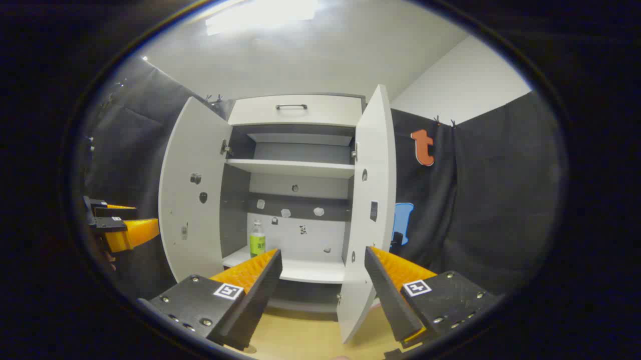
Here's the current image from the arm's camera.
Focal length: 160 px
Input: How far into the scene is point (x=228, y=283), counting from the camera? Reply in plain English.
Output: I'd estimate 7cm.
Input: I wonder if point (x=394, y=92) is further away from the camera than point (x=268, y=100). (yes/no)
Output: Yes
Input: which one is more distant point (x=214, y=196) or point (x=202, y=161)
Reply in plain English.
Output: I think point (x=214, y=196).
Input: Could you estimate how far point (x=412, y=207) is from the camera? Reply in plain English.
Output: It's roughly 89cm from the lens.
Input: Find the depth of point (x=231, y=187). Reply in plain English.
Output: Looks like 60cm.
